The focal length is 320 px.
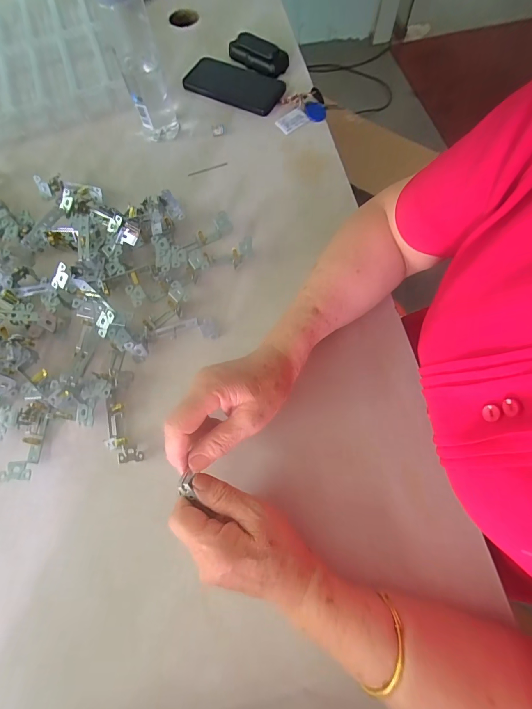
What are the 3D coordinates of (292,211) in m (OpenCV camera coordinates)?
(0.038, -0.205, 0.465)

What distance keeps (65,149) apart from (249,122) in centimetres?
29.7

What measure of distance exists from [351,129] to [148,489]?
44.87 inches

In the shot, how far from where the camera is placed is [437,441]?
0.868ft

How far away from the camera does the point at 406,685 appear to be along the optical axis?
0.238 meters

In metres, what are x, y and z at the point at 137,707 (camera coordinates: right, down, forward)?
(-0.113, 0.311, 0.286)

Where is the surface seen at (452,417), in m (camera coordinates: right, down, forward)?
(0.146, 0.049, 0.253)

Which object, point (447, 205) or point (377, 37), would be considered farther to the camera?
point (377, 37)

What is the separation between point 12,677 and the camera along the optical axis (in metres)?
0.300

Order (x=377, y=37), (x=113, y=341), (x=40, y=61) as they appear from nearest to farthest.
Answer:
(x=113, y=341) → (x=40, y=61) → (x=377, y=37)

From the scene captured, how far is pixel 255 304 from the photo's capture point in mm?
421

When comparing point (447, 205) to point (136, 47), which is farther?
point (136, 47)

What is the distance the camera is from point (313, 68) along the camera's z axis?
194.6cm

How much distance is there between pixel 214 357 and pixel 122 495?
18.1cm

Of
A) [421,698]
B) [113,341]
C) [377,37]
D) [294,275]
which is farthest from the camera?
[377,37]

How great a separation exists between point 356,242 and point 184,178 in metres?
0.296

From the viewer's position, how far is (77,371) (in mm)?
386

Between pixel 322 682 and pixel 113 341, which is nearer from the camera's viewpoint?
pixel 322 682

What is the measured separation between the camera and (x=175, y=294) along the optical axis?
398 mm

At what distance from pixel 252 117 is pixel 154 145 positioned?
16.6 centimetres

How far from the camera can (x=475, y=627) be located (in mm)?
269

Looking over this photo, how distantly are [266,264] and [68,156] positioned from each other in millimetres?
374

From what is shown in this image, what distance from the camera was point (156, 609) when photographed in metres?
0.320
